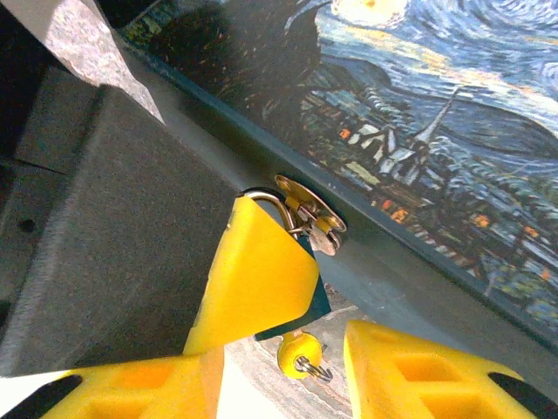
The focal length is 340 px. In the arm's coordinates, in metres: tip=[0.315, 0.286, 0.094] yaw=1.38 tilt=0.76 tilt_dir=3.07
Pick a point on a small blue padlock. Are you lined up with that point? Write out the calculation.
Small blue padlock: at (311, 307)
Going straight down, the gripper lands at: (301, 329)
Error right in the image ≈ 0.008 m
Error up in the image ≈ 0.008 m
Image right, in the arm's axes = (cos(yaw), sin(yaw)) = (cos(1.38), sin(1.38)) = (0.190, 0.982)
Image up, in the arm's axes = (-sin(yaw), cos(yaw)) = (-0.982, 0.190)
Move = error right × image right + error up × image up = 0.008 × (0.190, 0.982) + 0.008 × (-0.982, 0.190) = (-0.006, 0.009) m
Target = tip + move = (0.315, 0.286) + (-0.006, 0.009) = (0.309, 0.295) m
Distance to move = √((-0.006)² + 0.009²) = 0.011 m
Lined up (within 0.02 m)? 0.011 < 0.02, so yes
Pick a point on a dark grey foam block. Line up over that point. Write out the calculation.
Dark grey foam block: at (105, 227)
Going straight down, the gripper lands at: (301, 329)
Error right in the image ≈ -0.025 m
Error up in the image ≈ 0.021 m
Image right, in the arm's axes = (cos(yaw), sin(yaw)) = (cos(1.38), sin(1.38)) = (0.190, 0.982)
Image up, in the arm's axes = (-sin(yaw), cos(yaw)) = (-0.982, 0.190)
Move = error right × image right + error up × image up = -0.025 × (0.190, 0.982) + 0.021 × (-0.982, 0.190) = (-0.025, -0.021) m
Target = tip + move = (0.315, 0.286) + (-0.025, -0.021) = (0.290, 0.265) m
Distance to move = √((-0.025)² + (-0.021)²) = 0.033 m
Lined up before the move (within 0.02 m)? 0.033 ≥ 0.02, so no
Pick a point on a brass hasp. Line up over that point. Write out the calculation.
Brass hasp: at (307, 209)
Going straight down, the gripper lands at: (301, 329)
Error right in the image ≈ 0.008 m
Error up in the image ≈ 0.033 m
Image right, in the arm's axes = (cos(yaw), sin(yaw)) = (cos(1.38), sin(1.38)) = (0.190, 0.982)
Image up, in the arm's axes = (-sin(yaw), cos(yaw)) = (-0.982, 0.190)
Move = error right × image right + error up × image up = 0.008 × (0.190, 0.982) + 0.033 × (-0.982, 0.190) = (-0.031, 0.014) m
Target = tip + move = (0.315, 0.286) + (-0.031, 0.014) = (0.284, 0.300) m
Distance to move = √((-0.031)² + 0.014²) = 0.034 m
Lined up before the move (within 0.02 m)? 0.034 ≥ 0.02, so no
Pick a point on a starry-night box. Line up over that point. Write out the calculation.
Starry-night box: at (419, 95)
Going straight down, the gripper lands at: (301, 329)
Error right in the image ≈ 0.038 m
Error up in the image ≈ 0.059 m
Image right, in the arm's axes = (cos(yaw), sin(yaw)) = (cos(1.38), sin(1.38)) = (0.190, 0.982)
Image up, in the arm's axes = (-sin(yaw), cos(yaw)) = (-0.982, 0.190)
Move = error right × image right + error up × image up = 0.038 × (0.190, 0.982) + 0.059 × (-0.982, 0.190) = (-0.051, 0.049) m
Target = tip + move = (0.315, 0.286) + (-0.051, 0.049) = (0.264, 0.335) m
Distance to move = √((-0.051)² + 0.049²) = 0.071 m
Lined up before the move (within 0.02 m)? 0.071 ≥ 0.02, so no
